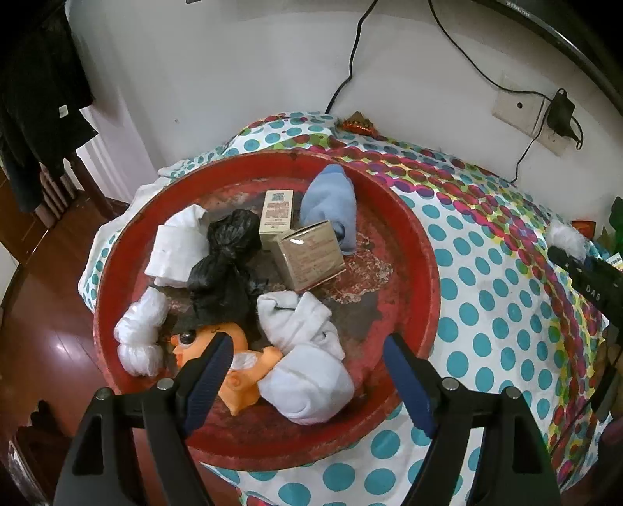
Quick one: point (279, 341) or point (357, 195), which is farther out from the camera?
Point (357, 195)
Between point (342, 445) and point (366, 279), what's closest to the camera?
Point (342, 445)
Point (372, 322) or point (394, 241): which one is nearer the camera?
Point (372, 322)
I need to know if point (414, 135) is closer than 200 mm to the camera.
No
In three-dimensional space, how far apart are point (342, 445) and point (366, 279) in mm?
144 mm
